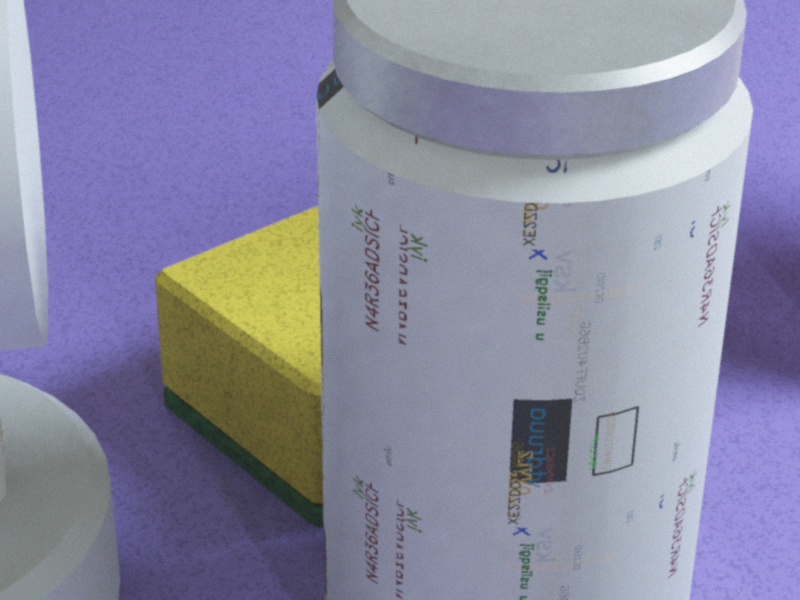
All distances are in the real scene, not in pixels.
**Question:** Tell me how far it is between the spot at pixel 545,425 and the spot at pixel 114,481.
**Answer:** roughly 5.9 inches

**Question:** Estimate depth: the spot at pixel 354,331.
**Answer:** It's 12.6 inches away.

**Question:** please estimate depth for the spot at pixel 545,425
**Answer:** 12.3 inches, roughly.

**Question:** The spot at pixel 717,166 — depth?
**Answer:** I'd say 11.8 inches.

